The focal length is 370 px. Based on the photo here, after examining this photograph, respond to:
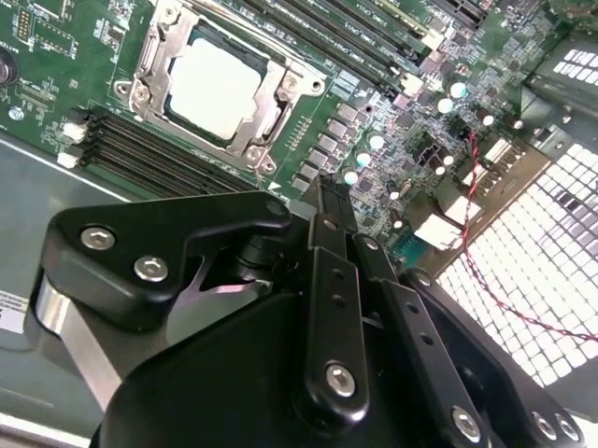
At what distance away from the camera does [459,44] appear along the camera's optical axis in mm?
189

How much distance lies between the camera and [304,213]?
129mm

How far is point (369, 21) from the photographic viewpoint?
18.3 centimetres

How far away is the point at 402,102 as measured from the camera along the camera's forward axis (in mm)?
188

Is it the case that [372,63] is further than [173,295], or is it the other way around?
[372,63]

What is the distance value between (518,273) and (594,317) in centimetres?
4.1

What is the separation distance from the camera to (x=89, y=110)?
0.205 m

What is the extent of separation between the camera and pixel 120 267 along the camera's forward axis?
0.227ft

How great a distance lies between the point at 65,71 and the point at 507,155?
25.1cm

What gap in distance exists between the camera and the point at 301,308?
0.082m

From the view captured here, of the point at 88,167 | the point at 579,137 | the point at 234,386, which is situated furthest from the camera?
the point at 88,167

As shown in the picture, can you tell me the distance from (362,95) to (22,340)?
0.197 metres

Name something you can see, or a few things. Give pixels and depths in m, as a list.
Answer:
- cpu cover (273, 102): 0.200 m

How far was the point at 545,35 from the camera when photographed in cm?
18.5

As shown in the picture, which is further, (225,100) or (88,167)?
(88,167)

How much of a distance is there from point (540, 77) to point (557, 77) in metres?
0.012

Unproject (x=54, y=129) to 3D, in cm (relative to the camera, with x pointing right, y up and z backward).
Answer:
(-14.9, 5.7, -22.4)

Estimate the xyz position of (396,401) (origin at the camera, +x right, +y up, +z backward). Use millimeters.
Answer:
(20, -36, -73)
